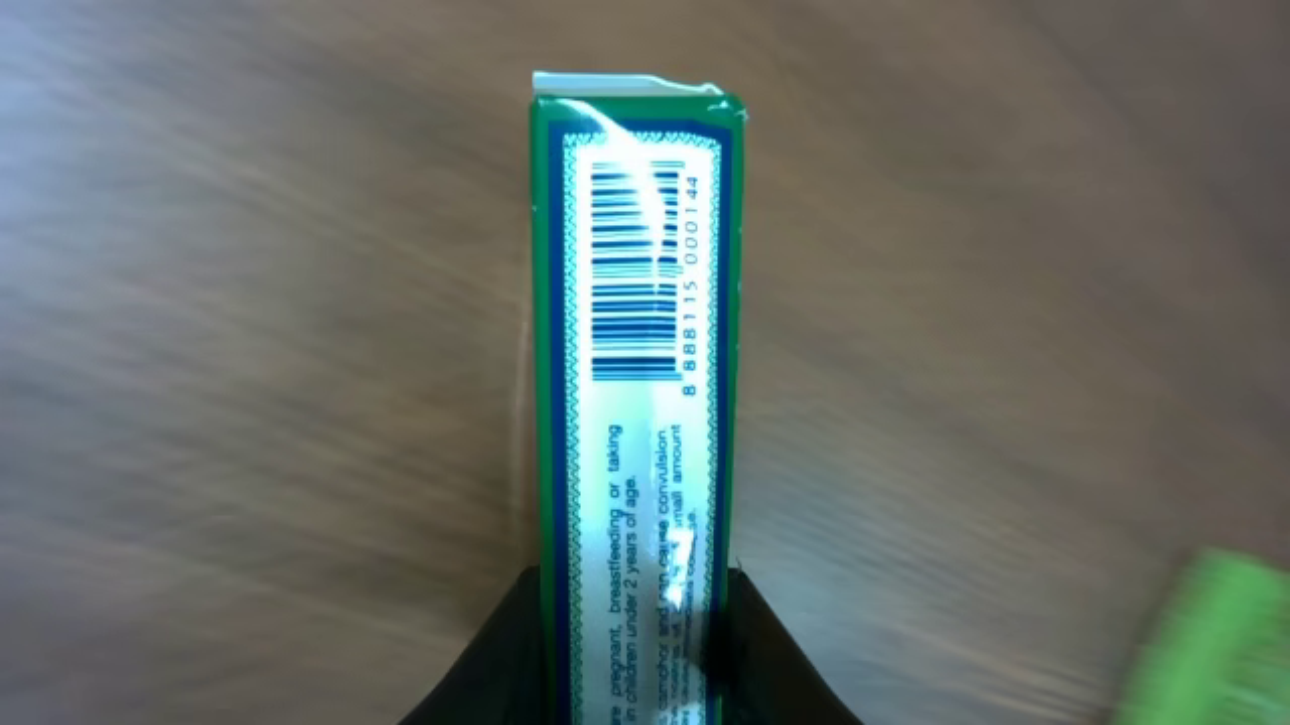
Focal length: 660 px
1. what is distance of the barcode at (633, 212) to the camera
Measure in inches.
3 inches
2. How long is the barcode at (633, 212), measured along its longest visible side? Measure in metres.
0.02 metres
